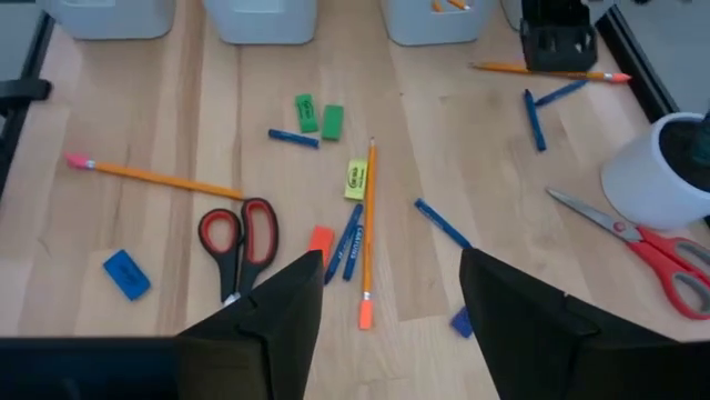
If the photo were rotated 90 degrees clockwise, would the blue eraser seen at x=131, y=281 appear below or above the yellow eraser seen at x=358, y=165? above
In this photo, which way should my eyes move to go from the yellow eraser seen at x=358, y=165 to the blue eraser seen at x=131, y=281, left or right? left
